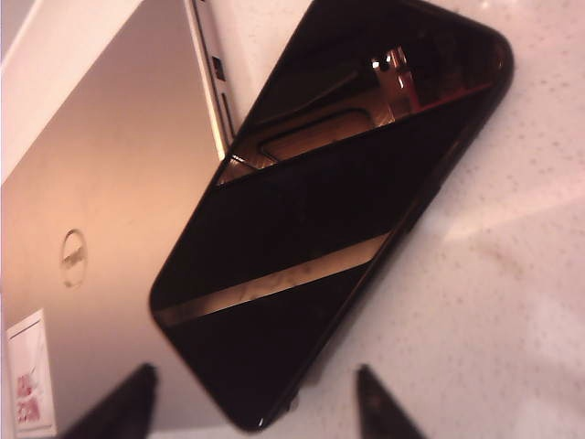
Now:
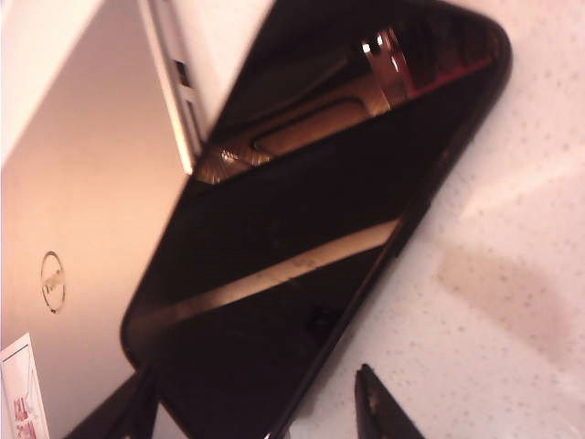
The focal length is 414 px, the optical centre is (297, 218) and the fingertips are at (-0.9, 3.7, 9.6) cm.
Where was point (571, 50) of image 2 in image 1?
[566, 63]
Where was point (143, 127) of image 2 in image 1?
[179, 115]
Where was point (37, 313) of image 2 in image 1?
[54, 289]
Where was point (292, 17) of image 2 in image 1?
[322, 26]
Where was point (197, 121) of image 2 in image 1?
[230, 113]
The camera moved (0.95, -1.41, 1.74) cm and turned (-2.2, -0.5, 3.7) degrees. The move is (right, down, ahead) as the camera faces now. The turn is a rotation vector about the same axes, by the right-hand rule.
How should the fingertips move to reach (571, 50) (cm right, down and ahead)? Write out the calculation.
Same point in image 1: (566, 63)
Lens distortion: small
Without the rotation = (566, 63) rotated by (2.2, 0.5, -3.7) degrees = (564, 26)
Disparity in y = 26 - 50 = -24 px
Pixels from centre = 26 - 218 = -192 px
Depth = (focal length * move down - pixels from centre * move ahead) / disparity = (414 * (-1.41) - (-192) * 1.74) / (-24) = (-583.74 - (-334.08)) / (-24) = -249.66 / (-24) = 10.4 cm
Right of the camera = (x - centre x) * depth / focal length = (571 - 297) * 10.4 / 414 = 6.9 cm
Down from the camera = (y - centre y) * depth / focal length = (50 - 218) * 10.4 / 414 = -4.2 cm
From the fingertips = (right, down, depth) - fingertips = (6.9, -4.2, 10.4) - (-0.9, 3.7, 9.6) = (7.8, -7.9, 0.8) cm
Between the fingers? no
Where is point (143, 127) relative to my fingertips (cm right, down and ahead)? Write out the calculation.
Same point in image 1: (179, 115)
Lens distortion: small
Without the rotation = (179, 115) rotated by (2.2, 0.5, -3.7) degrees = (175, 106)
Disparity in x = 175 - 143 = 32 px
Pixels from centre = 175 - 297 = -122 px
Depth = (focal length * move right - pixels from centre * move ahead) / disparity = (414 * 0.95 - (-122) * 1.74) / 32 = (393.3 - (-212.28)) / 32 = 605.58 / 32 = 18.9 cm
Right of the camera = (x - centre x) * depth / focal length = (143 - 297) * 18.9 / 414 = -7.0 cm
Down from the camera = (y - centre y) * depth / focal length = (127 - 218) * 18.9 / 414 = -4.2 cm
From the fingertips = (right, down, depth) - fingertips = (-7.0, -4.2, 18.9) - (-0.9, 3.7, 9.6) = (-6.1, -7.9, 9.3) cm
Between the fingers? no
